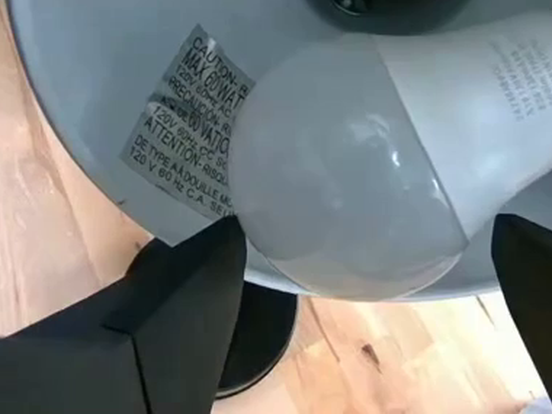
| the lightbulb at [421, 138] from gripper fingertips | 3 centimetres |
